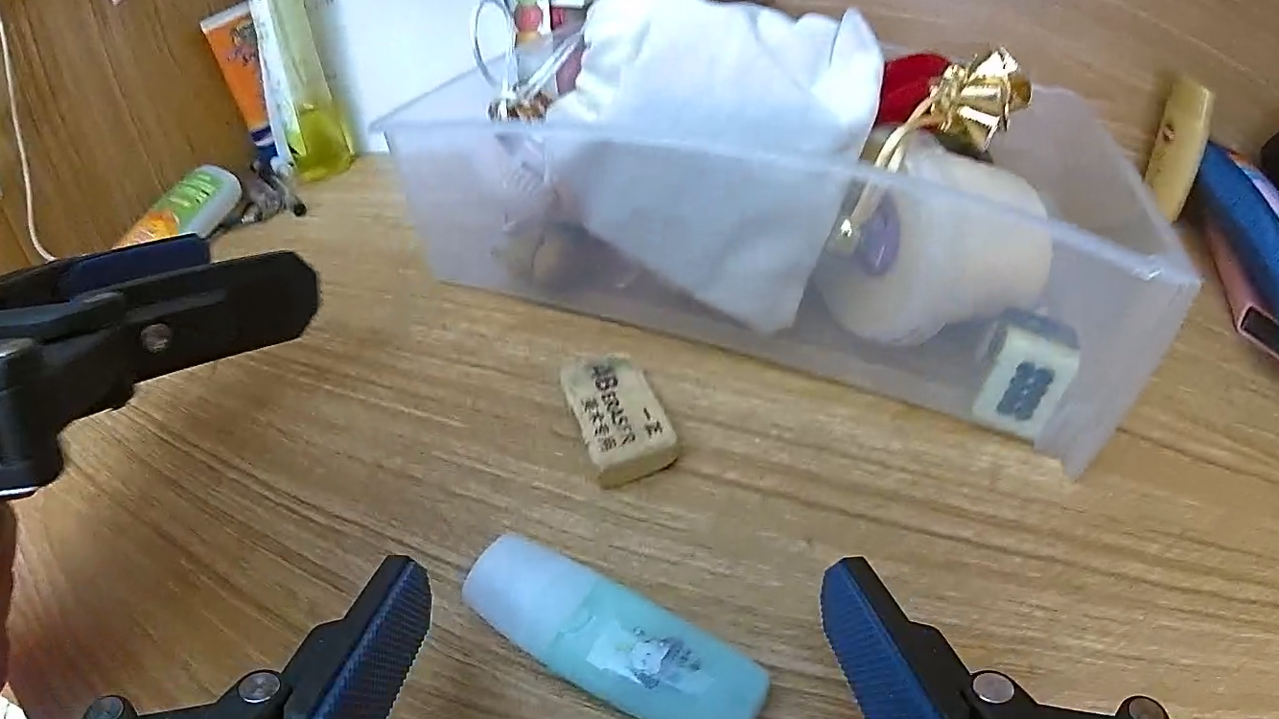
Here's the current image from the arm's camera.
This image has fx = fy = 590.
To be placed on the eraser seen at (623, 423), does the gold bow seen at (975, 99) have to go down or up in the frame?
down
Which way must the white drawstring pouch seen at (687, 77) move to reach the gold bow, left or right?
right
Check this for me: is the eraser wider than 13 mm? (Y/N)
Y
